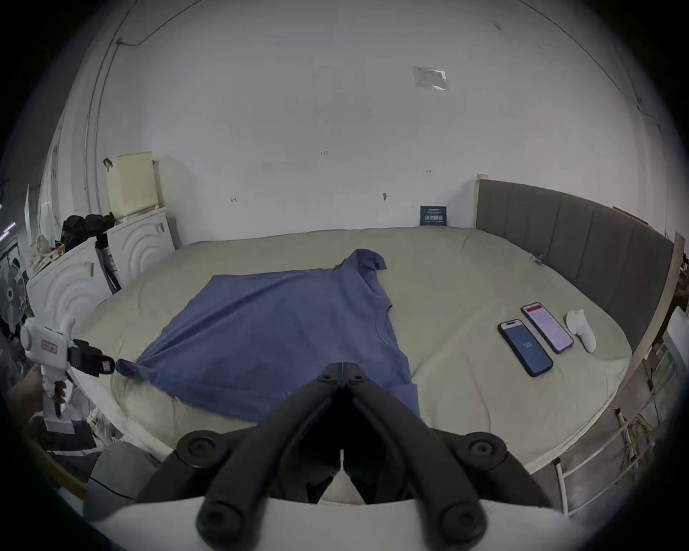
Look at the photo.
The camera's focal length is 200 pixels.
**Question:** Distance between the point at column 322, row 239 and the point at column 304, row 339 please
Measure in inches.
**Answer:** 27.6 inches.

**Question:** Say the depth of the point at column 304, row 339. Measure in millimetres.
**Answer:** 378 millimetres.

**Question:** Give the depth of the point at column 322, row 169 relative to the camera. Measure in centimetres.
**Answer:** 107.6 centimetres.

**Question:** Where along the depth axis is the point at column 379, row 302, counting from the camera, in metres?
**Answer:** 0.450 metres.

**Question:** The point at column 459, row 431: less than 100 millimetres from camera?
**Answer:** No.

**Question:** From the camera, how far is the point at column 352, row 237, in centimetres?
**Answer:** 100.1 centimetres.

